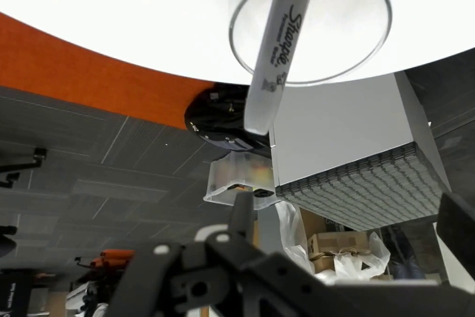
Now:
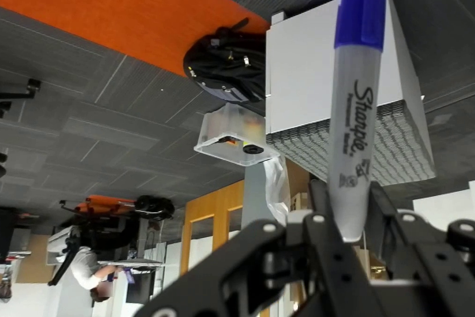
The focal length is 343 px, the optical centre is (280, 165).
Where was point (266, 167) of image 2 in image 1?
[279, 209]
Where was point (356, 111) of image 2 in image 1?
moved
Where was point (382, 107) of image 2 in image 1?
[393, 151]
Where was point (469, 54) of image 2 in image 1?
[472, 78]
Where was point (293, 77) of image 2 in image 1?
[296, 126]
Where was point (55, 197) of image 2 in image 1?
[70, 255]
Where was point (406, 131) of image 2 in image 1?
[421, 171]
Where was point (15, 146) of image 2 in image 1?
[26, 212]
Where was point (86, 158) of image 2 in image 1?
[97, 216]
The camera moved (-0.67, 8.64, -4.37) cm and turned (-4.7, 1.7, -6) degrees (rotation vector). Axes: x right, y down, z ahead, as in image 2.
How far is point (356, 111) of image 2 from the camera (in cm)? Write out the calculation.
Same point in image 1: it moved, so can't triangulate
Depth by eye ≈ 13.7 cm
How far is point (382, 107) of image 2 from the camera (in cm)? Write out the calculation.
Same point in image 1: (393, 151)
Lens distortion: small
Without the rotation = (393, 151) rotated by (4.7, -1.7, 6) degrees = (385, 134)
Shift in y = 134 - 107 = 27 px
Pixels from centre = 134 - 165 = -31 px
Depth = (focal length * move down - pixels from centre * move ahead) / shift = (343 * 8.64 - (-31) * (-4.37)) / 27 = (2963.52 - 135.47) / 27 = 2828.05 / 27 = 104.7 cm
